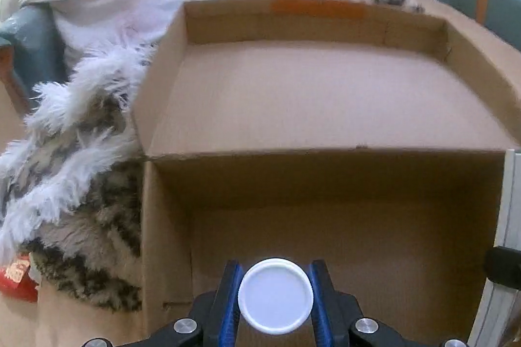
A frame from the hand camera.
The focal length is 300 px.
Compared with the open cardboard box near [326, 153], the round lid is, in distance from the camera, closer.
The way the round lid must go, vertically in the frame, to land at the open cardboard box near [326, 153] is up.
